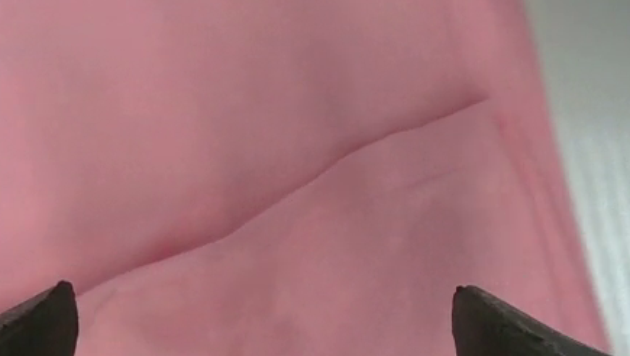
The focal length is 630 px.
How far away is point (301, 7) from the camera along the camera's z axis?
218mm

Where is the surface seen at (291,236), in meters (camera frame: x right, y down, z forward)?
(-0.008, 0.021, 0.221)

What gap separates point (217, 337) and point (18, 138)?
0.369ft

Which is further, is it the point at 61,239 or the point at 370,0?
the point at 61,239

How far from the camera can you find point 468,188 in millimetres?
208

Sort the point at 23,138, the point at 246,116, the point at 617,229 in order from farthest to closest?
1. the point at 23,138
2. the point at 246,116
3. the point at 617,229

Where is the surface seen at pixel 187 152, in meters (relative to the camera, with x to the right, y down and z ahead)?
(-0.047, -0.009, 0.228)

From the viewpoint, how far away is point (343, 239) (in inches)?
8.53

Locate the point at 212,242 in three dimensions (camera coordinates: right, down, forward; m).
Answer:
(-0.038, 0.024, 0.227)

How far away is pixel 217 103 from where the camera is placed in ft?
0.739

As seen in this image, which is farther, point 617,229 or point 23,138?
point 23,138

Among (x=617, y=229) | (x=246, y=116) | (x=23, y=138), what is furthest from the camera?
(x=23, y=138)

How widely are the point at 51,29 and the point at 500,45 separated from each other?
16.5 centimetres

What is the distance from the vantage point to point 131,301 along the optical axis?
0.771 ft

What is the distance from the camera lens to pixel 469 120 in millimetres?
207

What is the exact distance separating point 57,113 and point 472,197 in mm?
158

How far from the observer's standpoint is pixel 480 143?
0.677 feet

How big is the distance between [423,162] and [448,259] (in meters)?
0.033

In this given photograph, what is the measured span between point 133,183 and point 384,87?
9.9cm

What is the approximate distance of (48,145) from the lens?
0.790 feet

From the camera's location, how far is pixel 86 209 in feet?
0.781

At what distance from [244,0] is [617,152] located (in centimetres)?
13.2
